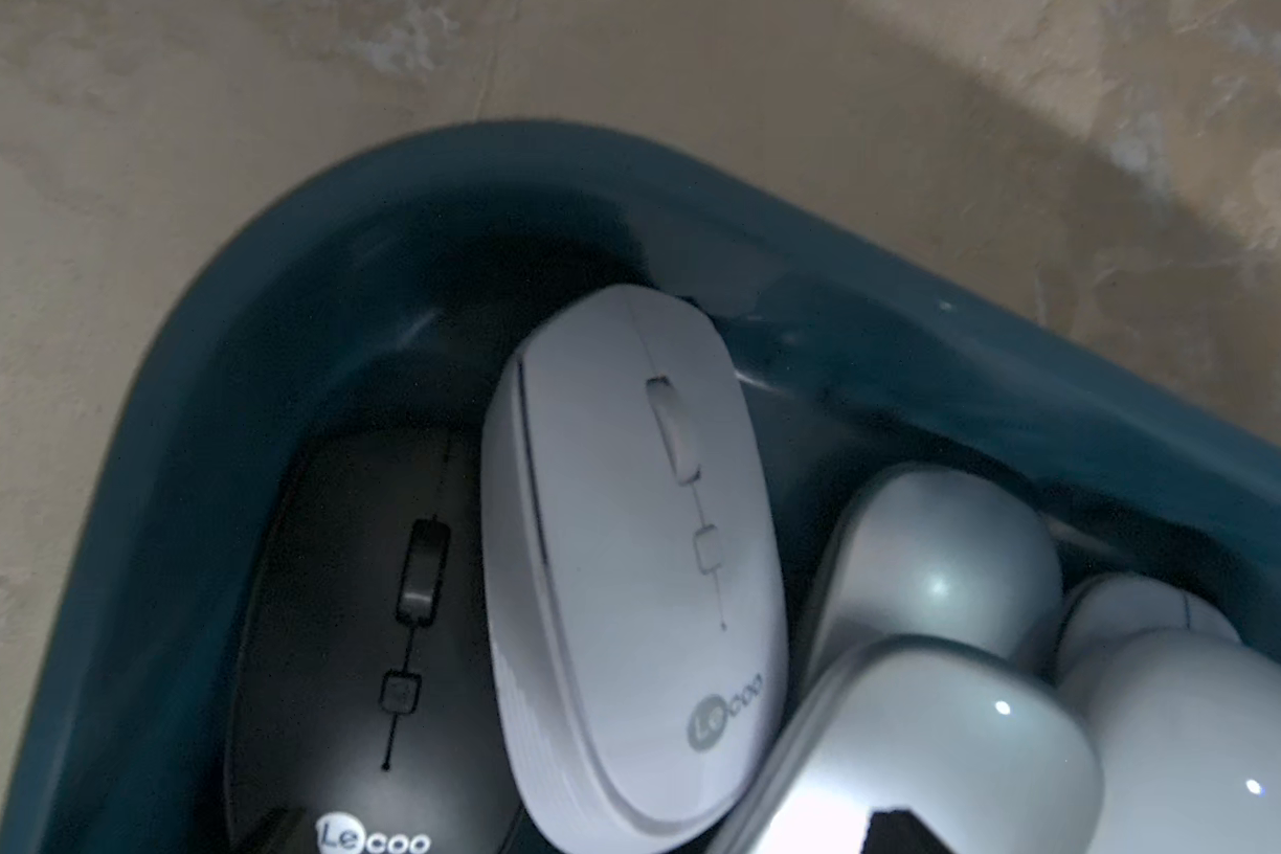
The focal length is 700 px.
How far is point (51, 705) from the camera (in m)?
0.077
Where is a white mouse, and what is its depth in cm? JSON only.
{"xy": [634, 586], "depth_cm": 10.7}
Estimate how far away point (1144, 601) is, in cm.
14.8
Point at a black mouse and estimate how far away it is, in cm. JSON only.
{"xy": [362, 735], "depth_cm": 12.1}
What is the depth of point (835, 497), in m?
0.157
